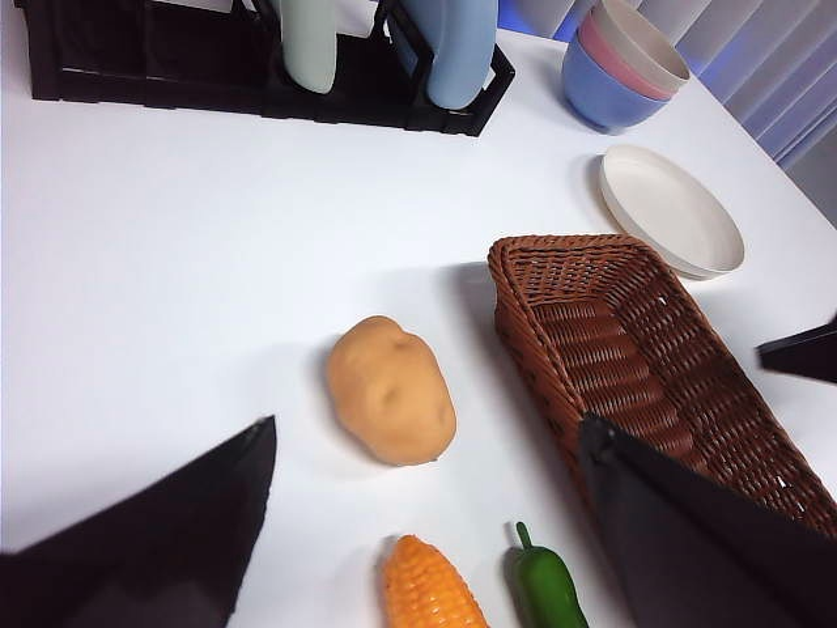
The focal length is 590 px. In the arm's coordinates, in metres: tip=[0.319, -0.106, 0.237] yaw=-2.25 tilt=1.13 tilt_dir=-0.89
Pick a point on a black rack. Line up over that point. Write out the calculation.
Black rack: at (198, 79)
Where the gripper would land: below the image
Gap right in the image ~ -0.122 m
Gap up in the image ~ 0.388 m
Image right, in the arm's axes = (cos(yaw), sin(yaw)) = (cos(-2.25), sin(-2.25)) = (-0.628, -0.778)
Image up, in the arm's axes = (-sin(yaw), cos(yaw)) = (0.778, -0.628)
Move = gap right * image right + gap up * image up = -0.122 * (-0.628, -0.778) + 0.388 * (0.778, -0.628) = (0.378, -0.149) m
Target = tip + move = (0.319, -0.106) + (0.378, -0.149) = (0.697, -0.255) m
Distance to move = sqrt(0.378**2 + (-0.149)**2) = 0.406 m
Already lined up (within 0.02 m)? 0.406 >= 0.02, so no
